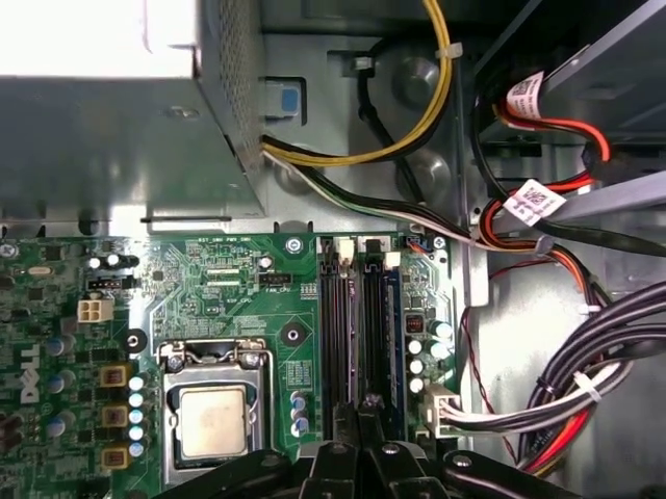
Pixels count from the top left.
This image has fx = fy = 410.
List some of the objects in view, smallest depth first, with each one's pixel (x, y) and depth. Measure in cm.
1. white cable tie: [453, 51], 14.4 cm
2. black cable bundle: [609, 336], 15.4 cm
3. white cable tie: [582, 381], 15.4 cm
4. white cable tie: [584, 309], 17.1 cm
5. white power connector: [90, 311], 18.1 cm
6. green computer motherboard: [130, 368], 18.9 cm
7. black cable bundle: [315, 176], 19.4 cm
8. thin dark red wire: [484, 395], 19.9 cm

